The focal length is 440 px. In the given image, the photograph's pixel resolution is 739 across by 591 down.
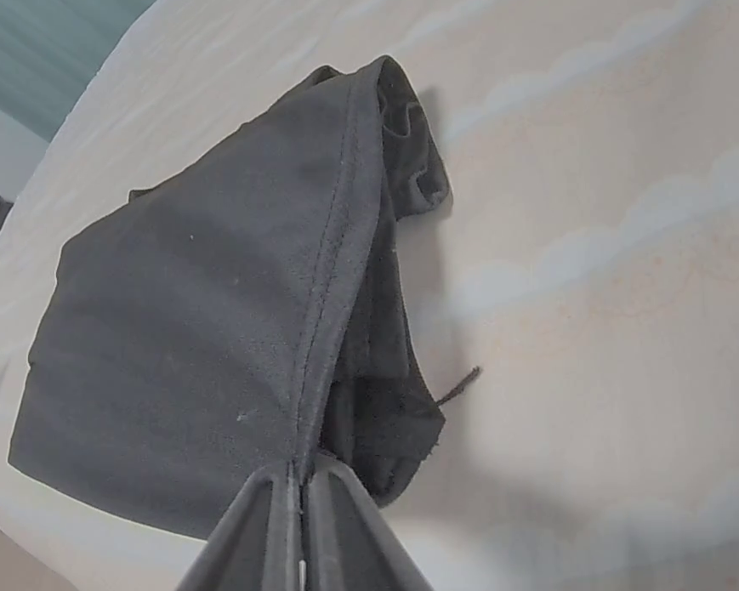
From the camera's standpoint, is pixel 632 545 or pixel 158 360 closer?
pixel 632 545

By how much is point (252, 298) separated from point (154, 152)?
0.30m

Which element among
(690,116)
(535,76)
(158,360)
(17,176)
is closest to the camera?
(690,116)

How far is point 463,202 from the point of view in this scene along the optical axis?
15.5cm

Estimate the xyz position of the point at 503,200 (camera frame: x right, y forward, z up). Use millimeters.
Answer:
(46, 146, 31)

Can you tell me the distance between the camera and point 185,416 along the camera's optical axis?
0.549 ft

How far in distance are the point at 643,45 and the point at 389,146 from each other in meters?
0.10

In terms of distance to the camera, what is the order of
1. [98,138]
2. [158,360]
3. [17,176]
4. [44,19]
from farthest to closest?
1. [17,176]
2. [44,19]
3. [98,138]
4. [158,360]

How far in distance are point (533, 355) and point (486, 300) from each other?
0.89 inches

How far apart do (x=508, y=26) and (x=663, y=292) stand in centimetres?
14.0

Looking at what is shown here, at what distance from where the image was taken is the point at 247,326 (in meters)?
0.16

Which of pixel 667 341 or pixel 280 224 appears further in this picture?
pixel 280 224

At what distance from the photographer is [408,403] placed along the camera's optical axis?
0.415 feet

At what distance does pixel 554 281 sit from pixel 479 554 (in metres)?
0.08

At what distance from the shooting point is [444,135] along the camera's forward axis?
0.17 m

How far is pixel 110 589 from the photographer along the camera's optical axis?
0.564 ft

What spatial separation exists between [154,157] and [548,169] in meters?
0.35

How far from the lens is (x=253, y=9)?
0.40 metres

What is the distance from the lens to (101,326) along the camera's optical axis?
22.2 centimetres

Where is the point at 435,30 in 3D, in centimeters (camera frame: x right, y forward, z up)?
(3.9, 20.6, 13.6)

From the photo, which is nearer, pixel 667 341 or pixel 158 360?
pixel 667 341

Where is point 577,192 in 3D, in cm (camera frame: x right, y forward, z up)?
(6.6, 13.1, 3.0)

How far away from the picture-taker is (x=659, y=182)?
11.7 cm
